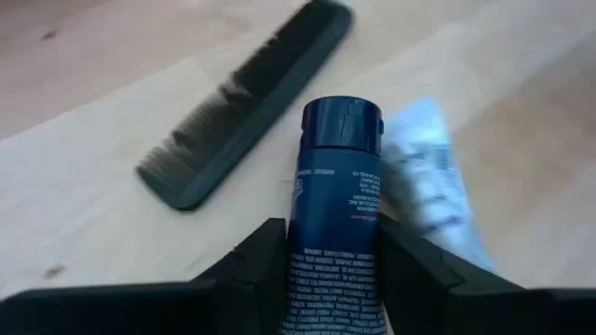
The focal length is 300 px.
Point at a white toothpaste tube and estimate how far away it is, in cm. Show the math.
Location: (428, 177)
Endpoints: (390, 207), (462, 183)
Span in the image = sqrt((462 - 390)^2 + (207 - 183)^2) = 76 px
Physical span: about 2.6 cm
Depth = focal length * physical span / span in the image = 300 * 2.6 / 76 = 10.3 cm
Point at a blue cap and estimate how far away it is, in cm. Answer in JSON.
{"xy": [342, 125], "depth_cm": 9.6}
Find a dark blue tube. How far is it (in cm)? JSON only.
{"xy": [336, 214], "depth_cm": 8.9}
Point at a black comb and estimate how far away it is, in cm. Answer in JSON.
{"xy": [251, 102], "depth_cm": 12.8}
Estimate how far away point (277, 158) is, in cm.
12.4
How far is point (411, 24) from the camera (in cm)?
15.9
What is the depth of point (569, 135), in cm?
14.7
